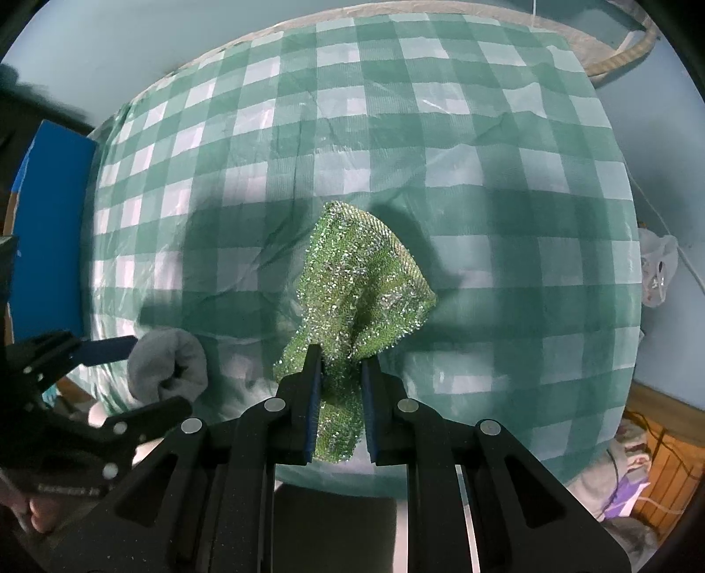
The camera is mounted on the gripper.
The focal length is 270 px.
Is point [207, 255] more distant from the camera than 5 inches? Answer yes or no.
Yes
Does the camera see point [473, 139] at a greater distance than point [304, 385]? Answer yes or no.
Yes
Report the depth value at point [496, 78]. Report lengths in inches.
Point [496, 78] sits about 5.3 inches away.
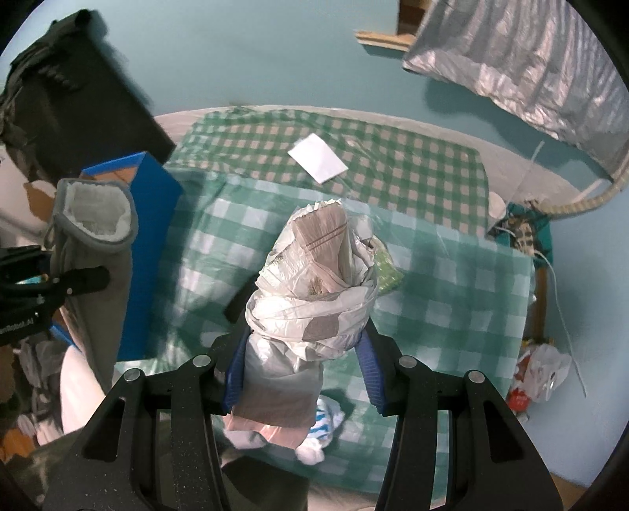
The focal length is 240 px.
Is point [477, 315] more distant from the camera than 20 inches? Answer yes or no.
No
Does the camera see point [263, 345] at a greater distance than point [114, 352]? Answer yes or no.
No
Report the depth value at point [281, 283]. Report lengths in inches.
Point [281, 283] sits about 3.4 inches away.
